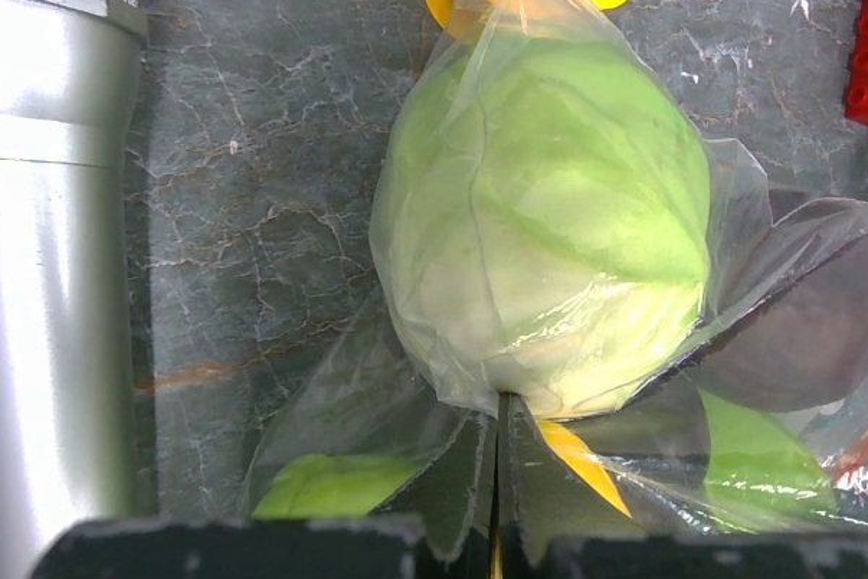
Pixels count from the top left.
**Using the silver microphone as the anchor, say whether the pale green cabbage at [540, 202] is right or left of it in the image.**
right

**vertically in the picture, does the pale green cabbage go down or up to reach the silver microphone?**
up

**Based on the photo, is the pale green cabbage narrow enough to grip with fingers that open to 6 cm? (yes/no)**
no

